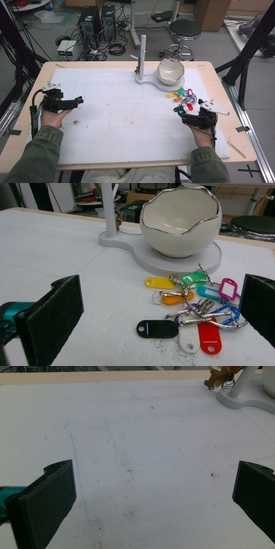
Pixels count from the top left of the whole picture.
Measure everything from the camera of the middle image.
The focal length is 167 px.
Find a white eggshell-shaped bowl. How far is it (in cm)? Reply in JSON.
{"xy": [181, 220], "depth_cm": 32.2}
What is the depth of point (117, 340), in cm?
18.1
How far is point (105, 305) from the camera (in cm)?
22.2
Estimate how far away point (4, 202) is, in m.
1.819
